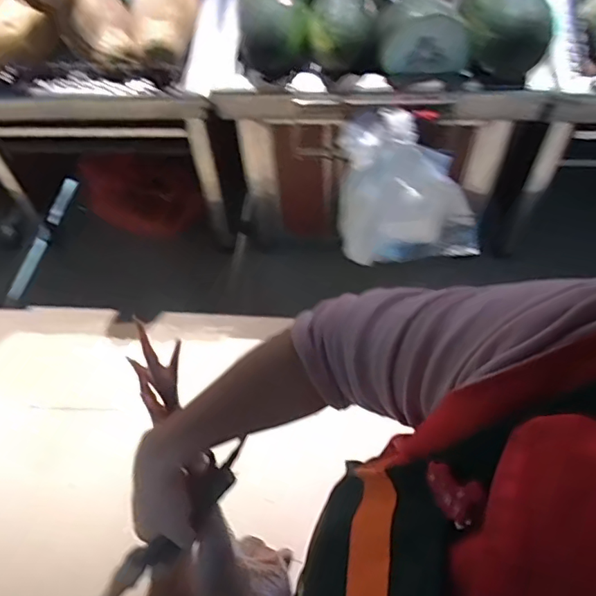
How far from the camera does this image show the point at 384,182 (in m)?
1.356

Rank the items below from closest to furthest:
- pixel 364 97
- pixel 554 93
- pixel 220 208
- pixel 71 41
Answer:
pixel 554 93, pixel 364 97, pixel 71 41, pixel 220 208

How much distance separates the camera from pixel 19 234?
1.979 metres

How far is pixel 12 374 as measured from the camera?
1.728 metres

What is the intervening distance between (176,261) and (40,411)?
79.2 centimetres

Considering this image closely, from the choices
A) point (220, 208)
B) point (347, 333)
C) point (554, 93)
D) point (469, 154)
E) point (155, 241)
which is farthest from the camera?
point (155, 241)

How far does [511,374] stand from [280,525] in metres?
1.263

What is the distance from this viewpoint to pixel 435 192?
1286 mm

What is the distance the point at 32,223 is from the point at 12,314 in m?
0.397

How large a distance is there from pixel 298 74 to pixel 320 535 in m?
1.161

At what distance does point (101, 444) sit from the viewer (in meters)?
1.788

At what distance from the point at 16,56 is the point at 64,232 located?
79.5 centimetres

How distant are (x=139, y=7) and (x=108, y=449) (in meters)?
1.369

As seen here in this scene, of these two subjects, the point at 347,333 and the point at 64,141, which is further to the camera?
the point at 64,141

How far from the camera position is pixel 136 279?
2245mm

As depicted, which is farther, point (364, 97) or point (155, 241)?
point (155, 241)

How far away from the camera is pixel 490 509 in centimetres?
21.9

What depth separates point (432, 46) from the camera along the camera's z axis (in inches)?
46.61

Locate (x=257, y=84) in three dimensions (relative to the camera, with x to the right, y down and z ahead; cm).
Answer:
(-10.4, -55.1, 135.3)

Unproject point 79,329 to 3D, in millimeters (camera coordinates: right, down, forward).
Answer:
(-741, 106, 1770)

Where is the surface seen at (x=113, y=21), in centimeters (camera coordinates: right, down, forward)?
(-48.2, -71.9, 136.7)

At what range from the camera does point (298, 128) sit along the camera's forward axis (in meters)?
1.429
